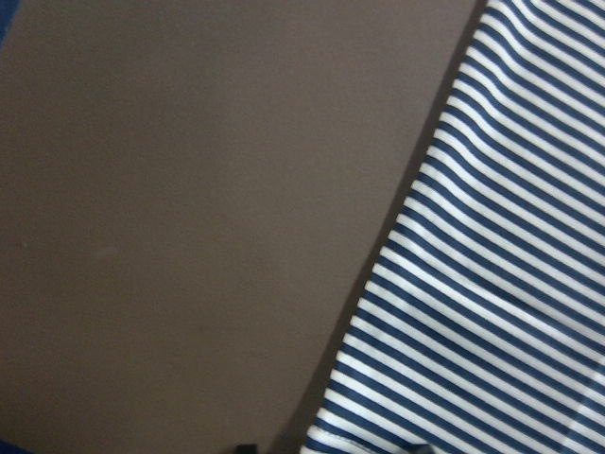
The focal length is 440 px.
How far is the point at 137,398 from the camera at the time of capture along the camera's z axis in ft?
0.504

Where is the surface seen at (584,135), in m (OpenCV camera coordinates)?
(0.102, -0.034, 0.159)

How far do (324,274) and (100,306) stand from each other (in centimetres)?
8.0

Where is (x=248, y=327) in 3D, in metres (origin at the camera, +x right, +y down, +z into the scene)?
(-0.019, 0.035, 0.155)

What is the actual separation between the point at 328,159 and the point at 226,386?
88 millimetres

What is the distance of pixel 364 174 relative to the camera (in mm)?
158

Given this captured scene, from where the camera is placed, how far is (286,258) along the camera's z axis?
0.513 feet

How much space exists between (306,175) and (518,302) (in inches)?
3.46

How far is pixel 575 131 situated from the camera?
159 mm

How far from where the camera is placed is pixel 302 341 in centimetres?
15.5

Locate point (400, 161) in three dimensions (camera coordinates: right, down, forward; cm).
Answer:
(3.5, -2.5, 15.8)

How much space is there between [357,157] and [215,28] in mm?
69

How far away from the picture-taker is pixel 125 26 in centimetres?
15.9

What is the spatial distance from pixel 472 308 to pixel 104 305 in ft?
0.426

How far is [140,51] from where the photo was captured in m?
0.158

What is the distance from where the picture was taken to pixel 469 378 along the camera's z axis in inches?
6.11

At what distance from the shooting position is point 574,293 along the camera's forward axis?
0.515 ft

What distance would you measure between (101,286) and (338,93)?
0.357 ft
